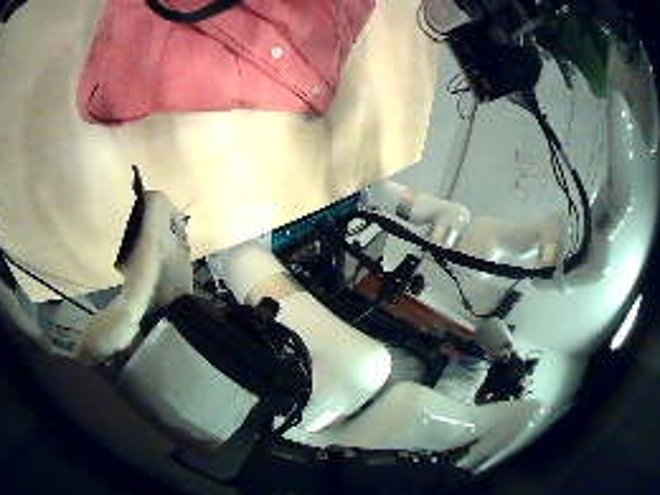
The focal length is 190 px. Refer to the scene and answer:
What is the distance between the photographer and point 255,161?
23.0 centimetres

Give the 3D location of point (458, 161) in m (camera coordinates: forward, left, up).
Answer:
(1.017, -0.838, 0.468)

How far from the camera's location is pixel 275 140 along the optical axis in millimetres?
231

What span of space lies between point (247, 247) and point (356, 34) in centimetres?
37.3

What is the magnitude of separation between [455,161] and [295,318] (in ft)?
4.25

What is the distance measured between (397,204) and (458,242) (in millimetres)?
198

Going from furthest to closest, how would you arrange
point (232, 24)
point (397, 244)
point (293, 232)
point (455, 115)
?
point (397, 244) → point (455, 115) → point (293, 232) → point (232, 24)

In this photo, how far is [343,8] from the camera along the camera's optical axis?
101mm

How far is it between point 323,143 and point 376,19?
0.30m

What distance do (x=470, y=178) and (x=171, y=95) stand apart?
1431 mm

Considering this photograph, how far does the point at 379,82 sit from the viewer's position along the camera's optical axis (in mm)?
303

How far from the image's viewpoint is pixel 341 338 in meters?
0.24

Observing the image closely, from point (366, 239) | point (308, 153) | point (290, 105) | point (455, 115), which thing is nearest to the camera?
point (290, 105)

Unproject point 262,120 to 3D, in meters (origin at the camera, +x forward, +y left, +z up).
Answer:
(0.198, 0.088, 0.155)

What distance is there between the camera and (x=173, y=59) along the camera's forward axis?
0.07m

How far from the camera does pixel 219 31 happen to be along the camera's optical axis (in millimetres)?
73

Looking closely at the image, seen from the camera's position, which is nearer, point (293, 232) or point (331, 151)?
point (331, 151)

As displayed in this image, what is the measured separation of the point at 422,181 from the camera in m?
1.25

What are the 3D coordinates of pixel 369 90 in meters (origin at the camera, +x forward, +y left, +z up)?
(0.297, -0.090, 0.308)

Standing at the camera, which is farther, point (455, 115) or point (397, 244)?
point (397, 244)

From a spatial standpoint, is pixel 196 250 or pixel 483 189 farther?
pixel 483 189

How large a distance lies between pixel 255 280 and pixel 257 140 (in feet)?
0.64

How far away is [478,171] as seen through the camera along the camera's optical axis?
97.2cm
